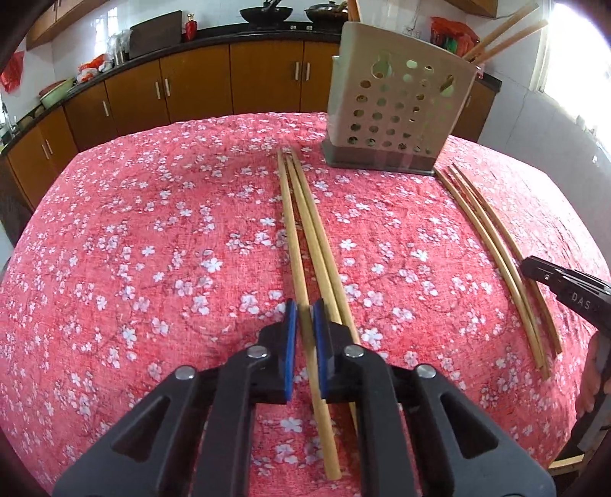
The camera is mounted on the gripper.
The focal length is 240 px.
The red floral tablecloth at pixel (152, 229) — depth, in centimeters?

15.6 cm.

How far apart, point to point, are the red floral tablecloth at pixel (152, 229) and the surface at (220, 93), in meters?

1.197 m.

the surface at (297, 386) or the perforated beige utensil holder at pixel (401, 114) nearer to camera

The surface at (297, 386).

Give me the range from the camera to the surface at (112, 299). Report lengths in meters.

0.117 m.

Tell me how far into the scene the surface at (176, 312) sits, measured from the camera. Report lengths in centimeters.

12.0 cm.

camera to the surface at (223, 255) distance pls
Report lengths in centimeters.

14.7 cm.

